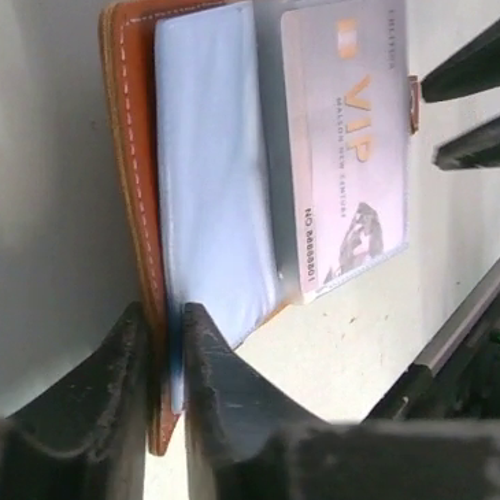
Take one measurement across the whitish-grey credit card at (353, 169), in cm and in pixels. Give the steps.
Actual size ~ 8.7 cm
Endpoints: (341, 1), (361, 271)
Size in the image = sqrt((361 - 341)**2 + (271 - 1)**2) = 271 px
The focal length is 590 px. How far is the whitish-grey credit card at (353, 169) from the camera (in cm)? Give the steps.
Depth = focal length * actual size / size in the image = 590 * 8.7 / 271 = 18.9 cm
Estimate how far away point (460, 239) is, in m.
0.335
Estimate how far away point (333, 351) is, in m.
0.240
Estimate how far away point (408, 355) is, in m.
0.302
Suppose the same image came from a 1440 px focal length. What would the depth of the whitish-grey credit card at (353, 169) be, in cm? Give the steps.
Depth = focal length * actual size / size in the image = 1440 * 8.7 / 271 = 46.2 cm
